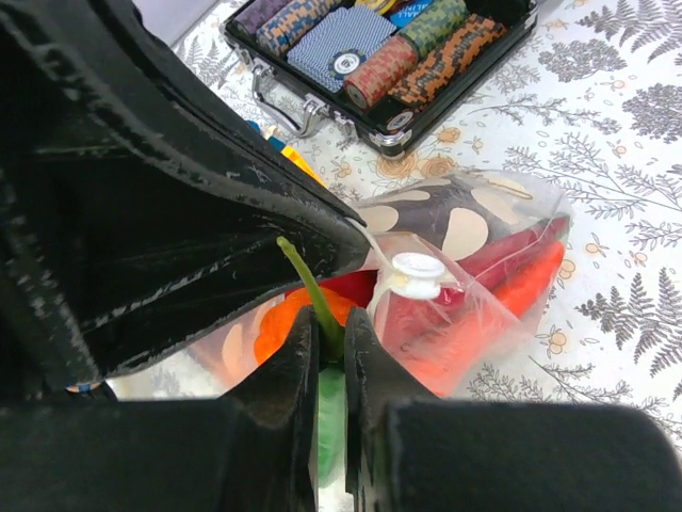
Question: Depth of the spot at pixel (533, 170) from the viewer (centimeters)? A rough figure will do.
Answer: 40 cm

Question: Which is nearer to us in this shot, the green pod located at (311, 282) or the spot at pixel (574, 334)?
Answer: The green pod located at (311, 282)

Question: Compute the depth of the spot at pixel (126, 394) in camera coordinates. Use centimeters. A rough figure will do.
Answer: 42 cm

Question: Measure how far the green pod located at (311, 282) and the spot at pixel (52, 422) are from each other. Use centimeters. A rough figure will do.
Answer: 10 cm

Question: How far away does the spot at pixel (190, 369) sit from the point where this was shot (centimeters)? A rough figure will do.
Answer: 41 cm

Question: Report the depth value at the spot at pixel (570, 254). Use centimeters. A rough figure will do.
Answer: 37 cm

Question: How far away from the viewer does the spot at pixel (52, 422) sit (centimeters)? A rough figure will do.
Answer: 3 cm

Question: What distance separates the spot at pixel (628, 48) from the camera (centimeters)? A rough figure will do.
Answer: 43 cm

